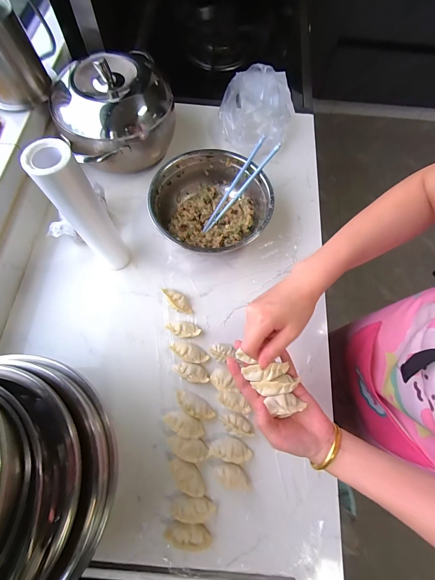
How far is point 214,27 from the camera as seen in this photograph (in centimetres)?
75.8

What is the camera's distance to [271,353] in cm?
31.7

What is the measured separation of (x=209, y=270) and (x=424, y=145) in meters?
2.090

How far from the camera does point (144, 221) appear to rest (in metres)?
0.581

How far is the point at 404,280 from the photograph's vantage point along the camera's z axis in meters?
1.398

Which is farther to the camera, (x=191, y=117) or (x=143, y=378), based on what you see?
(x=191, y=117)

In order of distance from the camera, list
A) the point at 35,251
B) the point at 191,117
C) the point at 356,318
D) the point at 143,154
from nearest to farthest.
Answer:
the point at 35,251, the point at 143,154, the point at 191,117, the point at 356,318

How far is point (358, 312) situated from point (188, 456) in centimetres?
134.7

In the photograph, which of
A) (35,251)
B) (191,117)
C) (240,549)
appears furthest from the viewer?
(191,117)

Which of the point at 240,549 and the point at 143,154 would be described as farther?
the point at 143,154

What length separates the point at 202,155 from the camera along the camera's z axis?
551 mm

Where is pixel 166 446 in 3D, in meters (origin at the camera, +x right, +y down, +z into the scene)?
(-0.083, 0.251, 0.434)

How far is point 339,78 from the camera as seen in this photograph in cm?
168.6

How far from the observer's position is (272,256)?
561 millimetres

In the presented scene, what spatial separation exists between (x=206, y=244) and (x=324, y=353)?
11.96 inches

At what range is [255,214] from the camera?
0.573 m

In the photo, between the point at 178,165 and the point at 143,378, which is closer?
the point at 143,378

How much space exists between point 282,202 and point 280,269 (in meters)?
0.157

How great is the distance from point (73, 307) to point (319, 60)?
6.434 ft

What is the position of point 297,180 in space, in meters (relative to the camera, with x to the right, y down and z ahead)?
(0.182, -0.249, 0.619)

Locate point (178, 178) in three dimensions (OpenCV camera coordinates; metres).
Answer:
(-0.082, -0.232, 0.562)

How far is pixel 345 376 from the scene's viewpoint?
0.708 m

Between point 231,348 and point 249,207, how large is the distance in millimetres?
298
